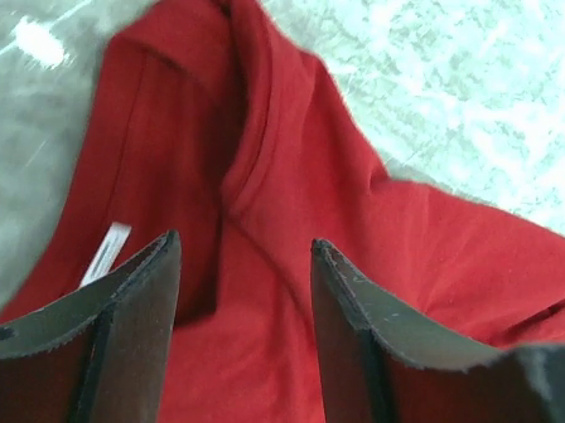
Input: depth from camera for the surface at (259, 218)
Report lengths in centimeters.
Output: Roughly 21.3 centimeters from the viewpoint.
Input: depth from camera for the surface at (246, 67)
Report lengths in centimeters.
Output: Roughly 19.0 centimeters from the viewpoint.
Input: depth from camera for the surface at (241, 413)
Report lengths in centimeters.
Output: Roughly 26.2 centimeters from the viewpoint.
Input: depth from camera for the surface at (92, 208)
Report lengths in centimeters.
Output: Roughly 18.7 centimeters from the viewpoint.
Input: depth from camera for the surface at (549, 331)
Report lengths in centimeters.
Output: Roughly 37.6 centimeters from the viewpoint.
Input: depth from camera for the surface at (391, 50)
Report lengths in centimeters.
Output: Roughly 24.9 centimeters from the viewpoint.
